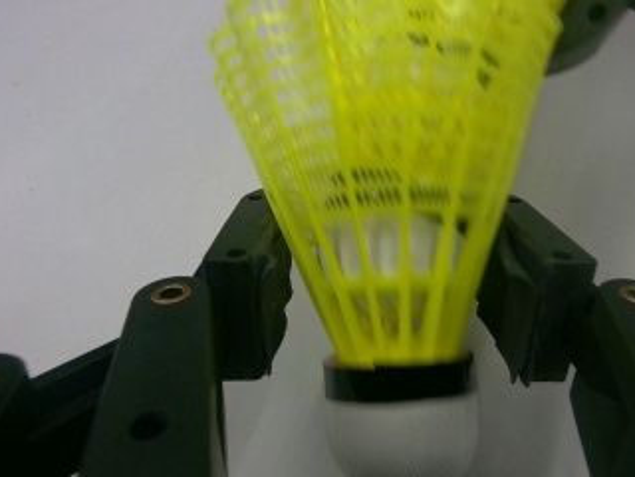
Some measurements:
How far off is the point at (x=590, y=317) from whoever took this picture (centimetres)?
6.9 centimetres

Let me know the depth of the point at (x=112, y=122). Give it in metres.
0.202 metres

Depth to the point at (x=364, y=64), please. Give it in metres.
0.068 metres

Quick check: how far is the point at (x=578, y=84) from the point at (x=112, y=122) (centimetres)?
19.8 centimetres

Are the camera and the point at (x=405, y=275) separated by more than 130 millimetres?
nope

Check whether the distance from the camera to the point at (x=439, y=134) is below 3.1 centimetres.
nope

